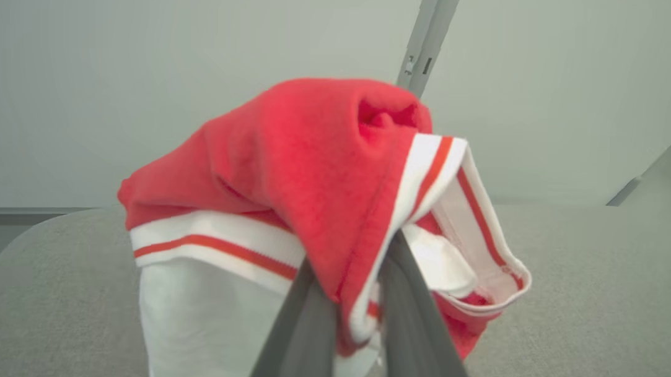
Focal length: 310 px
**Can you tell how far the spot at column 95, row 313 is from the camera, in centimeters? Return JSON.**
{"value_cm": 28.2}

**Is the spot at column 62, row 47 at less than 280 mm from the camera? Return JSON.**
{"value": false}

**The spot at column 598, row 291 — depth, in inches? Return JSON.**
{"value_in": 16.4}

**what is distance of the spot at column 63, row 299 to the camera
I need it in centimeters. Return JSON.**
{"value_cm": 28.7}

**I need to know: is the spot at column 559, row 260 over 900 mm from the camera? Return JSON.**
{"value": false}

